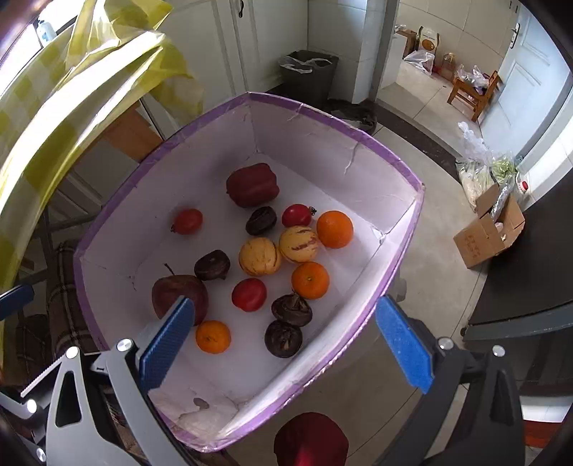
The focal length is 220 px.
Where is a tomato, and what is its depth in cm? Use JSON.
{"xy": [249, 293], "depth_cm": 21.2}
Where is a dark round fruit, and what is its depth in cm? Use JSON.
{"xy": [283, 338], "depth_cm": 19.4}
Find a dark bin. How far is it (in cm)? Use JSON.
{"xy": [309, 88], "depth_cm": 86.3}
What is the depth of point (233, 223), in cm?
26.9
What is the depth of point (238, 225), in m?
0.267
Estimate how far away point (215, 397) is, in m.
0.178
